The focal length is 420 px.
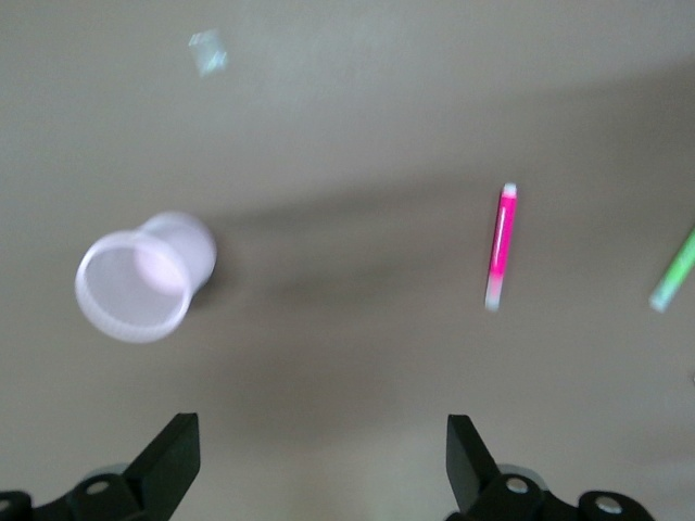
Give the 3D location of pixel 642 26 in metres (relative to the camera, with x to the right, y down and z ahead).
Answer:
(0.271, -0.222, 0.388)

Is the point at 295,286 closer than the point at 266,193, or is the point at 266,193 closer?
the point at 266,193

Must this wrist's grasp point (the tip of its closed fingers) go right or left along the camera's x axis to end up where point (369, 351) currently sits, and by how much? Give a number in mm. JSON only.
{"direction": "right", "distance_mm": 32}

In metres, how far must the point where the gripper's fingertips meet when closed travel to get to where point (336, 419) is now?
0.372

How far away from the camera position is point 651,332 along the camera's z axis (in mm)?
501

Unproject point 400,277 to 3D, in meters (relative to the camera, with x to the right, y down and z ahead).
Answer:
(0.053, 0.013, 0.457)

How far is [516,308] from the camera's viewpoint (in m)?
0.479

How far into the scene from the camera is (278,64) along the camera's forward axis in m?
0.380

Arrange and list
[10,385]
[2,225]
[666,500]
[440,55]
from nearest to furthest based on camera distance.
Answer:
[440,55] → [2,225] → [10,385] → [666,500]

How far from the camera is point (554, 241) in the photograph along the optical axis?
45.5cm

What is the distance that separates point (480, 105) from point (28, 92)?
0.415 m

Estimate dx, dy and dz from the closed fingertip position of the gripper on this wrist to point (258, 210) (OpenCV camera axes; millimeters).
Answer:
(-82, -118, 259)

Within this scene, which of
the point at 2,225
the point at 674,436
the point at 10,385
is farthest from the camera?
the point at 674,436

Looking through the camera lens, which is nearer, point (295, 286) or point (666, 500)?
point (295, 286)

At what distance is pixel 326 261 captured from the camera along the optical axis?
446mm

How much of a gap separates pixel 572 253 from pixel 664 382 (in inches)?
9.08

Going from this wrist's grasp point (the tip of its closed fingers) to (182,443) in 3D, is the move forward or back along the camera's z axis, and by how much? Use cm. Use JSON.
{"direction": "back", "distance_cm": 2.7}

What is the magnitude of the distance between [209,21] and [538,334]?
0.471m

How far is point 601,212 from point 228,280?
0.404 metres

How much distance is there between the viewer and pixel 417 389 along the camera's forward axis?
0.507m

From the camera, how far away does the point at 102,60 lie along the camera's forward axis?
370 millimetres

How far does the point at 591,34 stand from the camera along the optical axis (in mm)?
387

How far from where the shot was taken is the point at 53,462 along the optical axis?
20.12 inches

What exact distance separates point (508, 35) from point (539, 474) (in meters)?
0.538

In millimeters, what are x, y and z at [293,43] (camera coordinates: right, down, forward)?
(-51, -198, 375)

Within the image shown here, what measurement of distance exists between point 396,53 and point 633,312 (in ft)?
1.304

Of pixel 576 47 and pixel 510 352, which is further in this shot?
pixel 510 352
